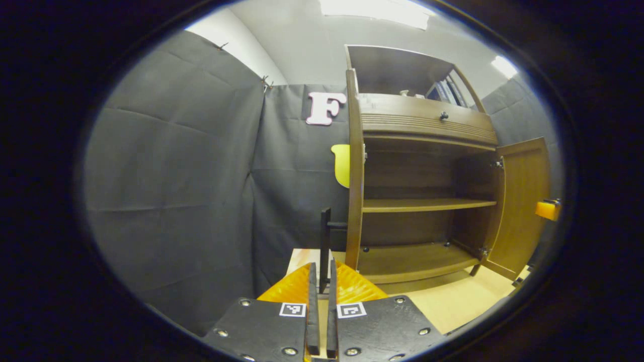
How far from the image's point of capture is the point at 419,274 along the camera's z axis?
42.5 cm

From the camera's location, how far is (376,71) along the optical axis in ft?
2.280

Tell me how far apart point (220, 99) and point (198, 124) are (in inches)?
10.18

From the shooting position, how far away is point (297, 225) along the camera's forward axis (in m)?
1.005

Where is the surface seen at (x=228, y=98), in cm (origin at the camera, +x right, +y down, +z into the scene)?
(-57.6, -60.3, 74.5)

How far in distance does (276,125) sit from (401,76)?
3.086 ft

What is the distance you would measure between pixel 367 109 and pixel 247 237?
3.131 ft

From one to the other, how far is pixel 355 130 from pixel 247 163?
0.913m

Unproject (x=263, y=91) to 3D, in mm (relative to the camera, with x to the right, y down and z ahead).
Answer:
(-490, -902, 1098)

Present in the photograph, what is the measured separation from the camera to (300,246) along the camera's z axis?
1.004 m

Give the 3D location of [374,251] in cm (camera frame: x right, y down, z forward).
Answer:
(27.5, 39.2, 72.7)

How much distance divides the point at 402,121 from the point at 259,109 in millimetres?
1064

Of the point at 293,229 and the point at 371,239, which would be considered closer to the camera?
the point at 371,239

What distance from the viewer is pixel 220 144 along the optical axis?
2.384 ft

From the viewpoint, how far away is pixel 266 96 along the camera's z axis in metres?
1.112

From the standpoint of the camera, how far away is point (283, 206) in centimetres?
99.6

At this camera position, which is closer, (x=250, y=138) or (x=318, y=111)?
(x=250, y=138)

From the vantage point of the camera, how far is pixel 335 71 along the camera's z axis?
217.1 centimetres

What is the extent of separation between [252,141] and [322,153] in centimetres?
49.0

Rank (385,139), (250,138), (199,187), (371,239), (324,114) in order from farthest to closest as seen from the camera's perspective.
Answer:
(324,114) > (250,138) > (371,239) > (199,187) > (385,139)

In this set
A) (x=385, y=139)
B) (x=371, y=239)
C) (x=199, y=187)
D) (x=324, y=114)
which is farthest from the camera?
(x=324, y=114)

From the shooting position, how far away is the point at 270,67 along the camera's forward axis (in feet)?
5.792

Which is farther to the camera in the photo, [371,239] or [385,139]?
[371,239]
